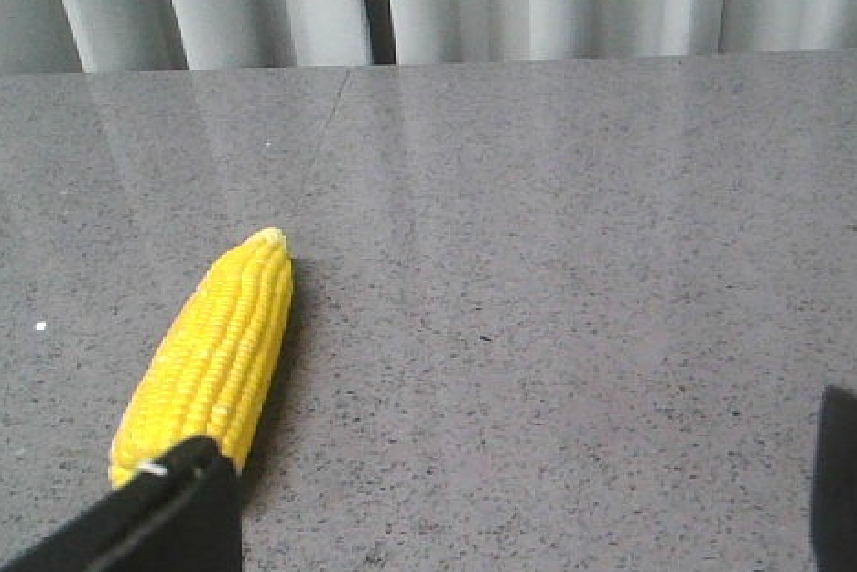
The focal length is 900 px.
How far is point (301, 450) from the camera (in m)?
0.390
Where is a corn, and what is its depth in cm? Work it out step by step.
Position in the image: (204, 385)
Opposite edges: (161, 344), (268, 387)
Apparent size = sqrt((268 - 161)^2 + (387 - 344)^2) = 115 px
Physical size: about 4.7 cm
Depth = focal length * physical size / apparent size = 900 * 4.7 / 115 = 36.8 cm
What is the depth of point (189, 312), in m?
0.401
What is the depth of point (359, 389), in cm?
42.1
